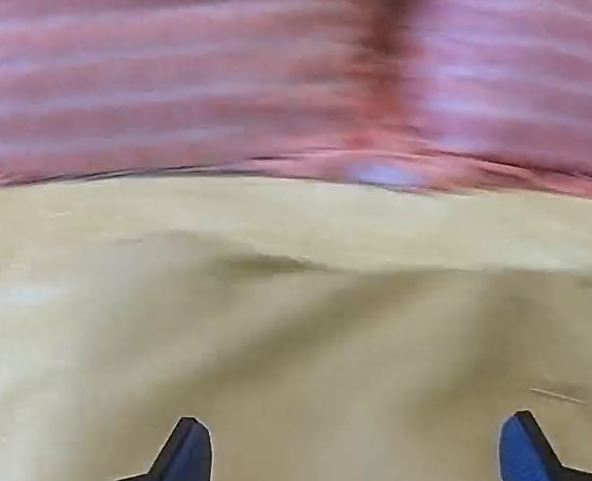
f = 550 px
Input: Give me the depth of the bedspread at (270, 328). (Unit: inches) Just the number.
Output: 11.0
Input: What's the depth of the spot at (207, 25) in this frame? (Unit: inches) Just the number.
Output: 17.0
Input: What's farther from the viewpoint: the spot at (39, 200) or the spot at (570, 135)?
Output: spot at (570, 135)
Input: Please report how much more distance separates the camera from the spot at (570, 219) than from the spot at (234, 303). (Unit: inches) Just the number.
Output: 6.0
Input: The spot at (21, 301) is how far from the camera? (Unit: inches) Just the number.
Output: 11.7
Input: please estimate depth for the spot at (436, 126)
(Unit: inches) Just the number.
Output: 19.9
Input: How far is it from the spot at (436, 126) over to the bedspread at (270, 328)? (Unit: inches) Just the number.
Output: 12.1
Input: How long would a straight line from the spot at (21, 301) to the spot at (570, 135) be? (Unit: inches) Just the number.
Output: 18.8
